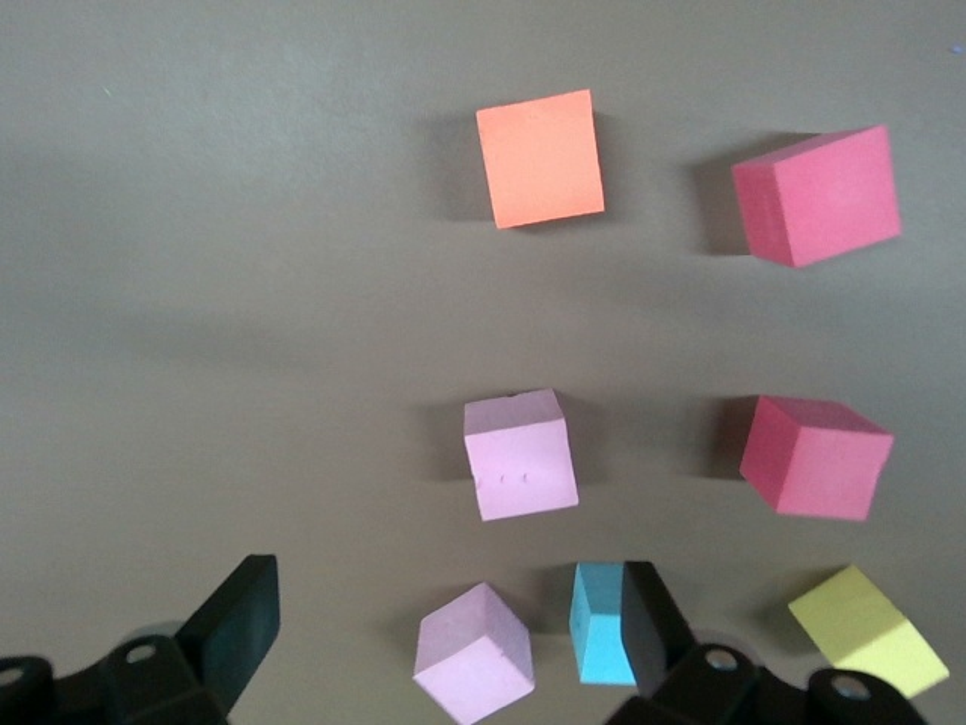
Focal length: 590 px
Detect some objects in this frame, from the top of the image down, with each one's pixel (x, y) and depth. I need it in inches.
- orange cube: [541, 156], 12.2 in
- pink cube: [823, 197], 12.4 in
- pink cube: [516, 446], 14.1 in
- pink cube: [812, 458], 14.2 in
- blue cube: [595, 613], 15.7 in
- yellow cube: [846, 617], 16.7 in
- pink cube: [474, 657], 15.9 in

